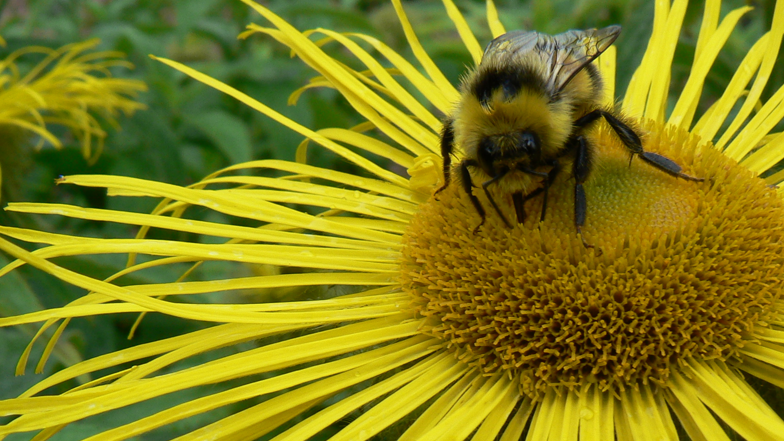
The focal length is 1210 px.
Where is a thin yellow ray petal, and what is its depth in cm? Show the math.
Position in the image: (287, 121)
Endpoints: (154, 56), (405, 184)
Size in the image = √((405 - 154)² + (184 - 56)²) = 282 px
Actual size ≈ 2.0 cm
Distance from the camera = focal length × actual size / size in the image = 1210 × 2.0 / 282 = 8.6 cm
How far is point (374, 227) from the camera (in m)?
0.085
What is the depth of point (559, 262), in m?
0.074
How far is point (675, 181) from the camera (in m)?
0.080
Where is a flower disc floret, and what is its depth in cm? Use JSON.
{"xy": [614, 278], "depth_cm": 7.3}
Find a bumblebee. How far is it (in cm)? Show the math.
Position in the image: (535, 119)
Endpoints: (436, 191), (619, 34)
Size in the image = √((619 - 436)² + (191 - 34)²) = 241 px
Actual size ≈ 1.6 cm
Distance from the camera = focal length × actual size / size in the image = 1210 × 1.6 / 241 = 8.0 cm
